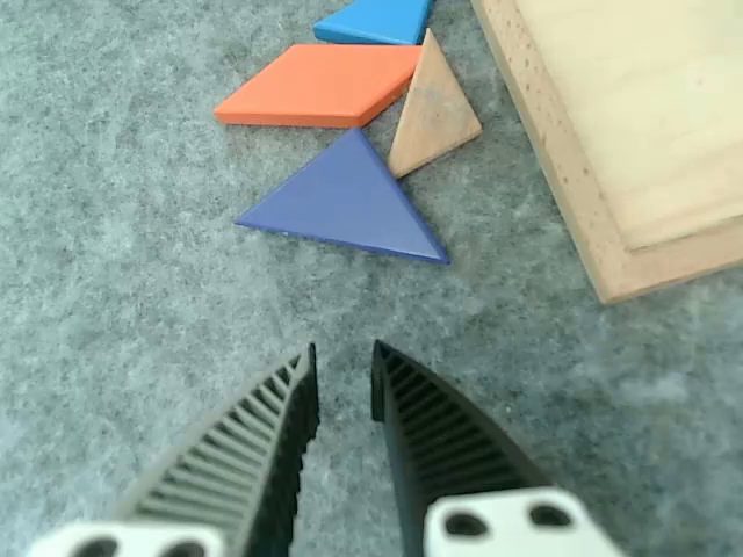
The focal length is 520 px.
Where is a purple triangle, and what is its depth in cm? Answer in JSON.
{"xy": [350, 208], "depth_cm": 15.4}
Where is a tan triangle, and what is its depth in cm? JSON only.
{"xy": [432, 110], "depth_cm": 15.8}
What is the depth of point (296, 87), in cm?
17.0
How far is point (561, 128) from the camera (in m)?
0.154
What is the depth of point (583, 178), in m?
0.149
